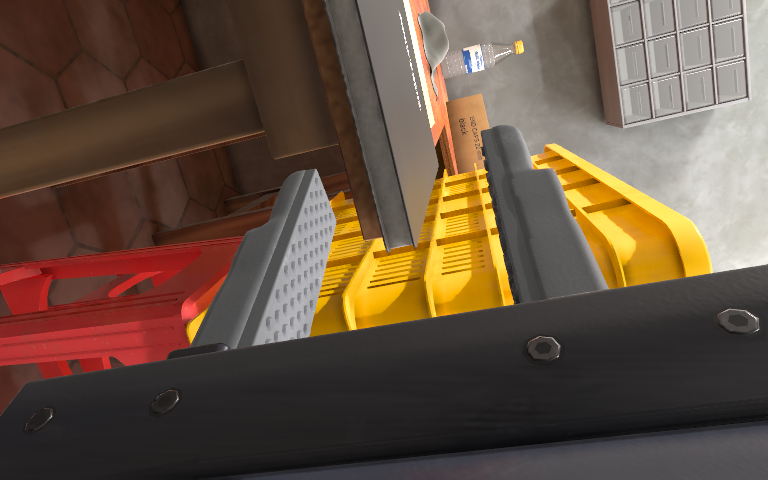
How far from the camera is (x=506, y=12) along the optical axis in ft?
4.664

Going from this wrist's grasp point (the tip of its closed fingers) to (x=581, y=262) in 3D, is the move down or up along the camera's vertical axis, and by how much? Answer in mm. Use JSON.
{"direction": "down", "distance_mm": 22}

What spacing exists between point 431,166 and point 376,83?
15.1 centimetres

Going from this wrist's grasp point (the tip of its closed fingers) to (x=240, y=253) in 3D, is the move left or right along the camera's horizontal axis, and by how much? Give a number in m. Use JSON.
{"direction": "left", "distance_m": 0.040}

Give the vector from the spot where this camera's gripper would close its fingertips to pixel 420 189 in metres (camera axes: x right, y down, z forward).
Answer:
(0.010, -0.004, 0.076)

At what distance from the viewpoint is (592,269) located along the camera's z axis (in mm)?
87

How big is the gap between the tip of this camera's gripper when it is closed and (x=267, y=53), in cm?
17.0

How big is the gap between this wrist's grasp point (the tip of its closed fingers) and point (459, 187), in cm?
65.6

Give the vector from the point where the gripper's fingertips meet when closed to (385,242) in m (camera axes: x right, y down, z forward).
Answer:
(-0.005, 0.019, 0.027)

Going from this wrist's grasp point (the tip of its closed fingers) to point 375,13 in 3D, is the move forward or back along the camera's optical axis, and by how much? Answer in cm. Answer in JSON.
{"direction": "forward", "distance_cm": 4.2}

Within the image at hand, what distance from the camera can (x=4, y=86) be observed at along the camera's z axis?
0.889m

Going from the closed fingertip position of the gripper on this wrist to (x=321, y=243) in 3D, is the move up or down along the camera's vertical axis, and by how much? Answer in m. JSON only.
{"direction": "down", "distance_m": 0.020}

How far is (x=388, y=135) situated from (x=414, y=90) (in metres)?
0.141

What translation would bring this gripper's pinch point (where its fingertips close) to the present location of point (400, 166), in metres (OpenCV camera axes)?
(0.000, -0.008, 0.028)

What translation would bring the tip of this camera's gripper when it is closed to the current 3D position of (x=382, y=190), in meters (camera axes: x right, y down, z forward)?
(-0.007, 0.001, 0.026)

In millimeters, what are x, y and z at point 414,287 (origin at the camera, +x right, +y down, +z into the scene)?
(25, 39, 420)

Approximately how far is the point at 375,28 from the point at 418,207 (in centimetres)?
7.0

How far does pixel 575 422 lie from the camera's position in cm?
5.2

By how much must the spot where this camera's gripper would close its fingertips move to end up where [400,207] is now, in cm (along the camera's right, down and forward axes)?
(0.0, 0.7, 2.7)

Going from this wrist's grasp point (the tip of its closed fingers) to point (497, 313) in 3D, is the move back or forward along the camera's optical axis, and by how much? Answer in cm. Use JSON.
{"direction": "back", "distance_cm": 8.8}
